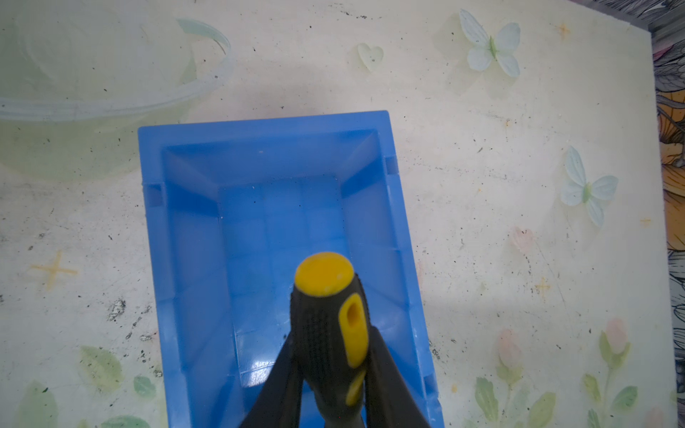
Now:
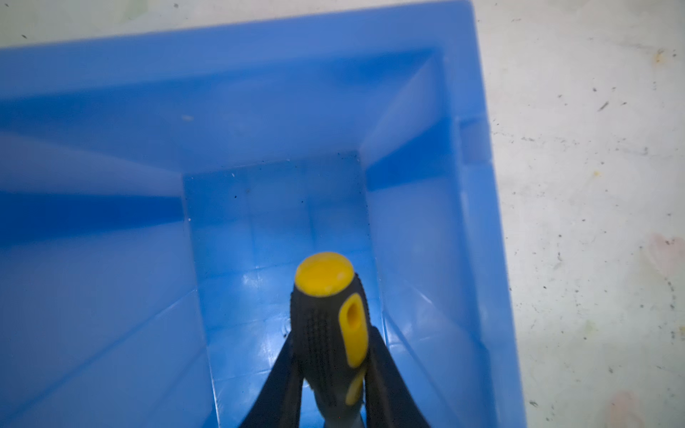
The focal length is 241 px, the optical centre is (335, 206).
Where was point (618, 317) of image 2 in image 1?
[499, 279]
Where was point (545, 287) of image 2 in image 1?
[455, 261]
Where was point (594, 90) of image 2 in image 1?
[474, 140]
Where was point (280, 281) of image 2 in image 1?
[285, 260]
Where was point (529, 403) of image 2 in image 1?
[450, 340]
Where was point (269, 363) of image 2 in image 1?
[276, 319]
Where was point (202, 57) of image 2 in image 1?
[282, 129]
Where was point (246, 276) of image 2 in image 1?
[260, 257]
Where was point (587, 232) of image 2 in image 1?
[477, 226]
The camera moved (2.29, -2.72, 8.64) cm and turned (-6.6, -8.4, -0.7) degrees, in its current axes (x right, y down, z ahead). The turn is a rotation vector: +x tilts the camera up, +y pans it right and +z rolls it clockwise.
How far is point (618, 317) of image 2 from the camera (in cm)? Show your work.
Same point in image 1: (499, 279)
Lens distortion: small, but non-square pixels can throw off triangulation
Depth by eye ≈ 19.4 cm
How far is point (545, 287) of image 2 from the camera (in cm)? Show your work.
Same point in image 1: (455, 261)
Lens distortion: small
Without the rotation = (455, 261) rotated by (6.6, 8.4, 0.7) degrees = (499, 238)
Parallax in y = 238 − 287 = -49 px
Pixels from centre = 238 − 206 = 32 px
Depth = (focal length × move down − pixels from centre × move ahead) / parallax = (241 × (-2.72) − 32 × 8.64) / (-49) = (-655.52 − 276.48) / (-49) = -932 / (-49) = 19.0 cm
